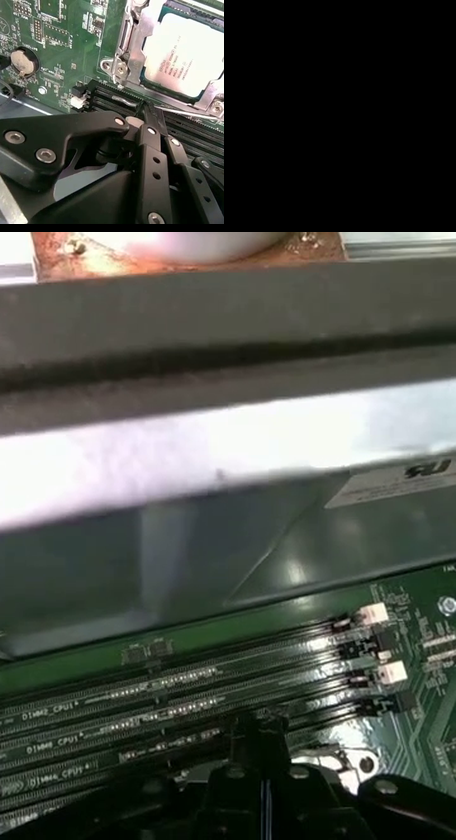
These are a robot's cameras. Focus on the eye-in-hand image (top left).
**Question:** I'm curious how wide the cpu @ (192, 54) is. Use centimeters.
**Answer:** Something like 4.9 cm.

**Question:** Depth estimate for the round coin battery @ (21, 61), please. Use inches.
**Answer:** It's roughly 6.7 in from the lens.

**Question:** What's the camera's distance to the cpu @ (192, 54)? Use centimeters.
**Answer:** Maybe 12.7 cm.

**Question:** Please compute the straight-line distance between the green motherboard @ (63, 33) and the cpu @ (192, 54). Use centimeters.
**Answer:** It comes to 9.0 cm.

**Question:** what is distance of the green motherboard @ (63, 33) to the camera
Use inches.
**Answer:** Somewhere near 5.9 in.

